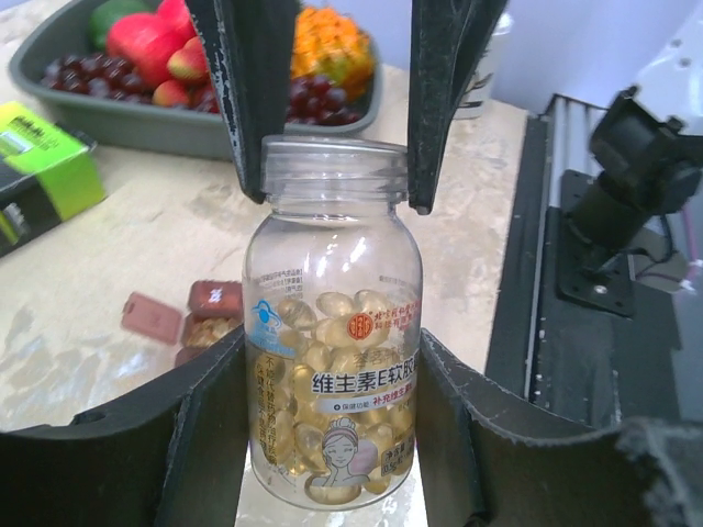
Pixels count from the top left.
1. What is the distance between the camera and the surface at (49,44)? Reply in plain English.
436 millimeters from the camera.
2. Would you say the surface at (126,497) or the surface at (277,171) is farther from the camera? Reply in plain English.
The surface at (277,171) is deeper.
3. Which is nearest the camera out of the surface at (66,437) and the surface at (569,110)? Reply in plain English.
The closer one is the surface at (66,437).
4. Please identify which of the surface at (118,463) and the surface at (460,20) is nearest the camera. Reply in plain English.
The surface at (118,463) is nearer.
